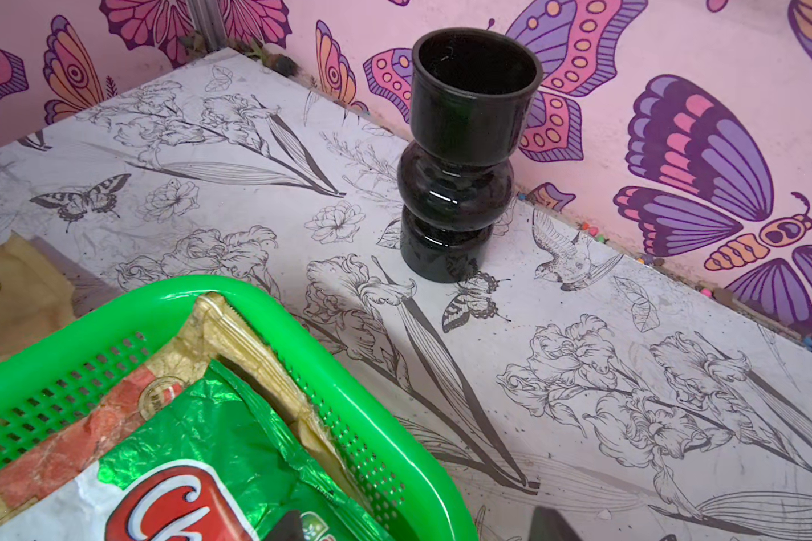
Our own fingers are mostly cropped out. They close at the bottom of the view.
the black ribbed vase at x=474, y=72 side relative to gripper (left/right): right
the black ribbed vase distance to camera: 31 cm
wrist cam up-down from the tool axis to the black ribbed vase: up: 11 cm
